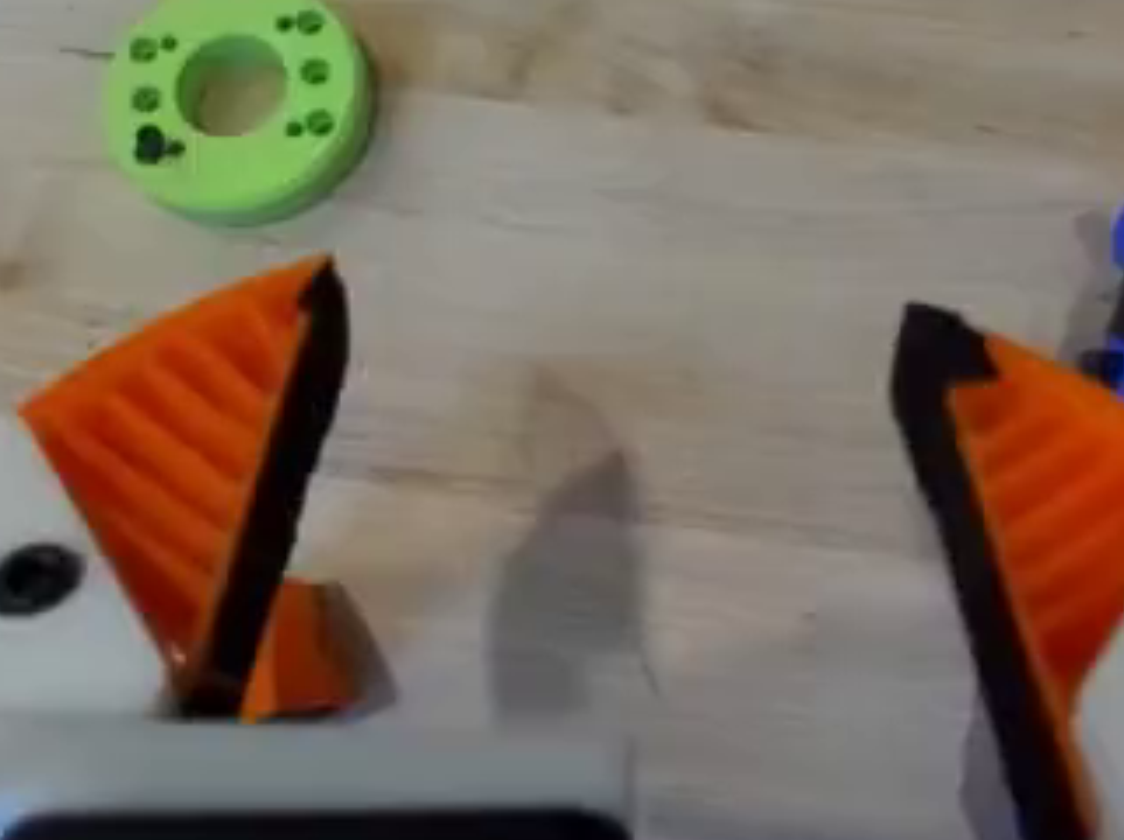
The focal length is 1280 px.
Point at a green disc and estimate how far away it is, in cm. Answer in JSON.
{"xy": [246, 29], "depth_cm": 43.7}
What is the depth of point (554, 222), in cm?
43.3
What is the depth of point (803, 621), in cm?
39.0
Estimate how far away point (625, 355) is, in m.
0.42
